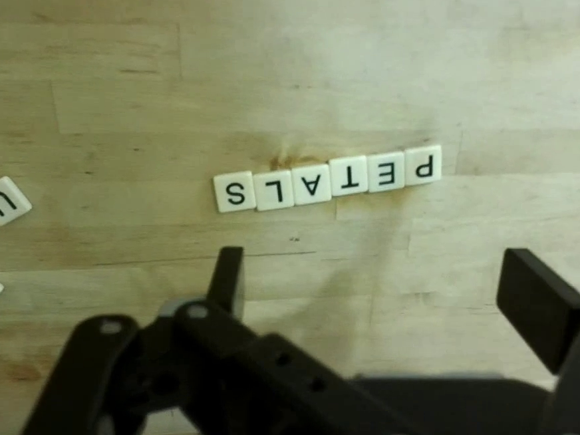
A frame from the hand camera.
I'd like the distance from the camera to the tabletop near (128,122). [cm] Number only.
22.0

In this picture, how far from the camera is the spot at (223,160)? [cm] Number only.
23.3

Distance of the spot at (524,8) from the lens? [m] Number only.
0.222

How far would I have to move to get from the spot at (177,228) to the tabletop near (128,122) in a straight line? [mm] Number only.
57

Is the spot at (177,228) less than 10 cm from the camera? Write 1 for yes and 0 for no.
0

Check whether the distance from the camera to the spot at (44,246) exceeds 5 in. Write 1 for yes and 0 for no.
1

